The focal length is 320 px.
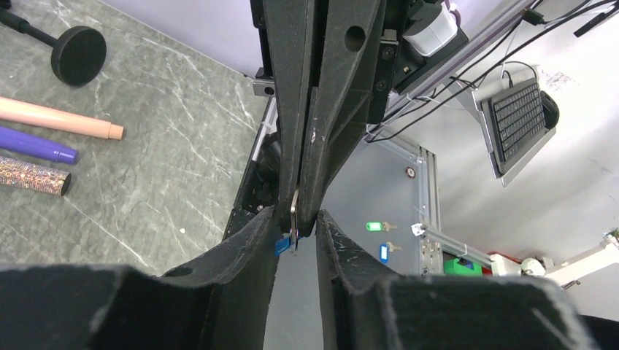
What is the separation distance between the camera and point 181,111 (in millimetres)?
669

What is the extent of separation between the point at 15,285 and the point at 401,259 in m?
0.832

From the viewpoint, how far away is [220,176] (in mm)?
650

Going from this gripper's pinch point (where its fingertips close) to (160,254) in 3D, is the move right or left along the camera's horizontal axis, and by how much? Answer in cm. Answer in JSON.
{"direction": "left", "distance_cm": 24.7}

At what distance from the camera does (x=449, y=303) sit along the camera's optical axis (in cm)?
3.2

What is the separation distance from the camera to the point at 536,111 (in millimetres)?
733

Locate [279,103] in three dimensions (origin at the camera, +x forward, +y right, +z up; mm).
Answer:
(129, -12, 30)

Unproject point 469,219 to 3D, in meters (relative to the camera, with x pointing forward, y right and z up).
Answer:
(1.607, 0.826, -0.216)

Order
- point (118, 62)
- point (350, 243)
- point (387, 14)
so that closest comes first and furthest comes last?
point (350, 243) → point (387, 14) → point (118, 62)

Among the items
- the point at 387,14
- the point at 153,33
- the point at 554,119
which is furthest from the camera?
the point at 554,119

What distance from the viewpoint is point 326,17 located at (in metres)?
0.123

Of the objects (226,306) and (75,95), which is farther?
(75,95)

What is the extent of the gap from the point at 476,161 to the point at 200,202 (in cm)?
107.4

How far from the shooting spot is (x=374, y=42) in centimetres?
13.9

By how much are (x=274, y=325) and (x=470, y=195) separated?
1.190 metres

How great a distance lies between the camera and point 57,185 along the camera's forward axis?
0.476 meters

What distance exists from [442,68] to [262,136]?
1.442 feet

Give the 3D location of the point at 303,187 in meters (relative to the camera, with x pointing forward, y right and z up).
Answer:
(0.128, -0.002, -0.004)

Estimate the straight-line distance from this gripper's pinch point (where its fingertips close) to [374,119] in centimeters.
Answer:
7.2

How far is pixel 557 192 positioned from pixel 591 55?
73.5cm

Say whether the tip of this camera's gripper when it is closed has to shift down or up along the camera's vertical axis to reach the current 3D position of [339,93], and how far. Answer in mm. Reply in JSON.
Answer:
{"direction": "up", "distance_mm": 50}

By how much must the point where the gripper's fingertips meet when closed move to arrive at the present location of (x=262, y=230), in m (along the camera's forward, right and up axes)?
(-0.039, -0.010, -0.001)

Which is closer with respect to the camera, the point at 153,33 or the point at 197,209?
the point at 197,209

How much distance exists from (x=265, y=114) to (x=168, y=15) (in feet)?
1.048

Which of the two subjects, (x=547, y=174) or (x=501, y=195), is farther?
(x=501, y=195)

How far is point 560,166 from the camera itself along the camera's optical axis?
1.200 meters

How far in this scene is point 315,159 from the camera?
12.6 cm
